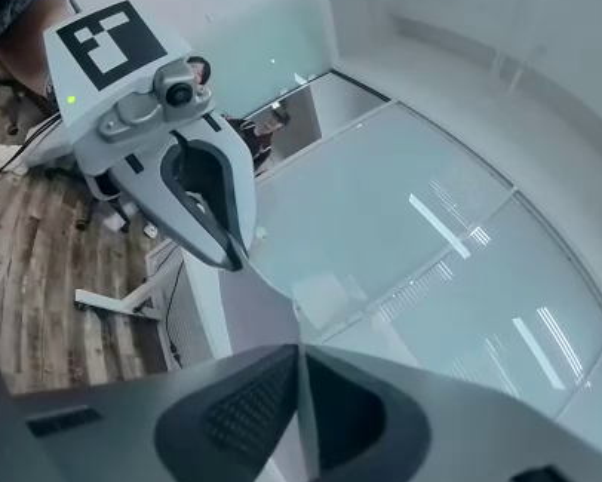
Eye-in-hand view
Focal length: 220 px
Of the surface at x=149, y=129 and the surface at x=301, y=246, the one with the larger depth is the surface at x=301, y=246.
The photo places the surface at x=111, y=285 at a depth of 914 millimeters.
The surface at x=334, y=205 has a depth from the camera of 1123 millimeters.
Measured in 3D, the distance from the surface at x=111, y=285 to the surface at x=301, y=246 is 980 millimeters.
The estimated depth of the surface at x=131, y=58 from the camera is 94 millimeters.
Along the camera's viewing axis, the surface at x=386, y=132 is 1218 millimeters out.
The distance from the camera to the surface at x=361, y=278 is 957 millimeters.
